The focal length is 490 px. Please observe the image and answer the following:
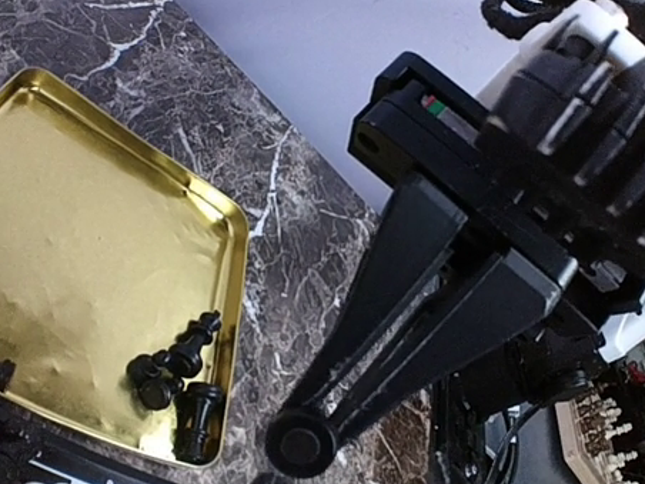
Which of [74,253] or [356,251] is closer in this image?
[74,253]

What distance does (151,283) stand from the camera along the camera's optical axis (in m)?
0.25

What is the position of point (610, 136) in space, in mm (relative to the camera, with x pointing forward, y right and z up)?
(45, 31, 11)

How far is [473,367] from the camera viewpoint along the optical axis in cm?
42.0

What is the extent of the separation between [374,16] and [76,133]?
332 mm

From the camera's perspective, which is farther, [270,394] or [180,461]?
[270,394]

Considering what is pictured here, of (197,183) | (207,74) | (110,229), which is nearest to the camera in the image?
(110,229)

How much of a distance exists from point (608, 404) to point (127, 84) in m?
0.91

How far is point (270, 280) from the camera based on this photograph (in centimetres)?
33.2

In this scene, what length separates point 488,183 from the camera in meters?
0.12

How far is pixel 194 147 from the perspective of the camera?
1.111 ft

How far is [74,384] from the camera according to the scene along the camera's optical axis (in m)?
0.19

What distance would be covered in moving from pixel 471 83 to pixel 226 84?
0.838 ft

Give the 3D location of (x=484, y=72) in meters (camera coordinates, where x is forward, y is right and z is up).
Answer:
(0.475, 0.169, 0.179)

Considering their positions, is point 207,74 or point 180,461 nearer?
point 180,461

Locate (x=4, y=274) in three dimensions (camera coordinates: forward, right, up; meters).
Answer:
(0.188, -0.142, -0.015)

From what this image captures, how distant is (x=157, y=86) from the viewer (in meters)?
0.34

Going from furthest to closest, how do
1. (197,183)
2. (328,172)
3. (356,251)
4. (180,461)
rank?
1. (328,172)
2. (356,251)
3. (197,183)
4. (180,461)

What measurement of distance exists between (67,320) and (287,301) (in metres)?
0.16

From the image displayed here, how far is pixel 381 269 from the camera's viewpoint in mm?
124

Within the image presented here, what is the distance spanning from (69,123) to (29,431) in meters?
0.18

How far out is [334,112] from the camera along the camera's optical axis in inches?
21.03

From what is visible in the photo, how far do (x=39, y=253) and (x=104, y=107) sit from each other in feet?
0.40
